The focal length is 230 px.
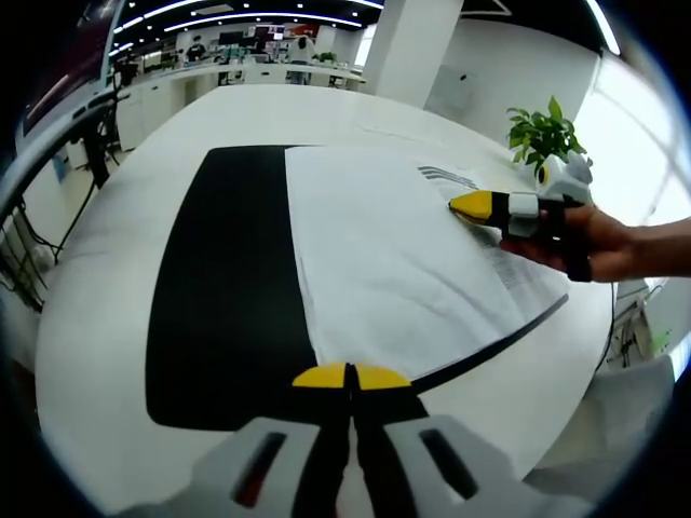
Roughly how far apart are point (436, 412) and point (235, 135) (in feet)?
1.38

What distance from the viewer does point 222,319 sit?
123 millimetres

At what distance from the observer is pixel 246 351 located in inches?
4.52

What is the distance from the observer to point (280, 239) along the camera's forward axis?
0.574 feet

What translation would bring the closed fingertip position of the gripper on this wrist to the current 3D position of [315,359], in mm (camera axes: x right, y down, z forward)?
(-22, 0, 7)

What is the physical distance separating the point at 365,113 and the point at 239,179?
0.46m

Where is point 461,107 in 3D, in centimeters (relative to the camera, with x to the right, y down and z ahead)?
(155.5, -207.7, 232.6)

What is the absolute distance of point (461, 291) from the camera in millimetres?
173

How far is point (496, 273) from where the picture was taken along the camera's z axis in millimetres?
197

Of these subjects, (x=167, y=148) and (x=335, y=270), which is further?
(x=167, y=148)

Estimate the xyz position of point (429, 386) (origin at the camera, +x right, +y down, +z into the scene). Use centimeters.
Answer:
(5.2, 8.3, 12.4)

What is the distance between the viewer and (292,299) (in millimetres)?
144

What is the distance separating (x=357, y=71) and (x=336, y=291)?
5452mm

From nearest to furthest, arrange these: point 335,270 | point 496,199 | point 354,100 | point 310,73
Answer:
point 335,270
point 496,199
point 354,100
point 310,73

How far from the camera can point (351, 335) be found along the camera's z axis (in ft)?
0.44

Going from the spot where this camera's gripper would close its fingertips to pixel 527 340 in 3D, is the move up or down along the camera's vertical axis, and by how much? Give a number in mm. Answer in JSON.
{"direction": "down", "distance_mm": 23}

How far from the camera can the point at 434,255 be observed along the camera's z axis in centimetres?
19.5

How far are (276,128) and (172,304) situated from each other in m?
0.33

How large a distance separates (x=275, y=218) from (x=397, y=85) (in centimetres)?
293.5

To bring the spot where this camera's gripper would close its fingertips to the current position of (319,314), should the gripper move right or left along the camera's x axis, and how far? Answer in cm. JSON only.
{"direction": "left", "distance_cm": 2.2}

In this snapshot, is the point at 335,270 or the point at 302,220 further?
the point at 302,220

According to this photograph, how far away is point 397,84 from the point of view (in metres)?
2.13

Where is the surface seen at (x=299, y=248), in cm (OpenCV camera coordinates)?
(-3.7, -0.8, 17.2)

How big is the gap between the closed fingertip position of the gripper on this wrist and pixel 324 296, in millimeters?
51

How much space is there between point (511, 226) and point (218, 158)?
0.35 metres

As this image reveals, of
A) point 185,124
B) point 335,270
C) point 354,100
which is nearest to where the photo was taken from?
point 335,270

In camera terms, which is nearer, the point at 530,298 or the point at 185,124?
the point at 530,298
